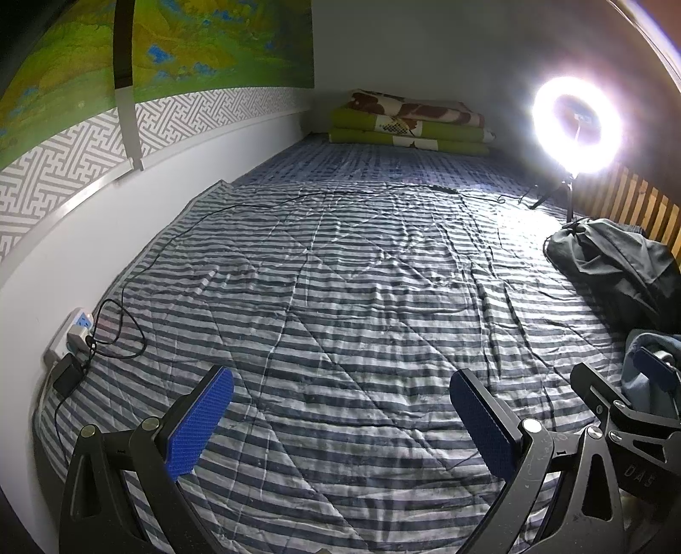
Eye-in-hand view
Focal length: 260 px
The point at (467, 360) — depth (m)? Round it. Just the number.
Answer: 0.29
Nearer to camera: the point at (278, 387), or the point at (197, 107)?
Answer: point at (278, 387)
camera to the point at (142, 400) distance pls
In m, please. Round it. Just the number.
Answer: 0.25
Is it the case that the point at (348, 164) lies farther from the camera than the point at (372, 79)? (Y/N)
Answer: N
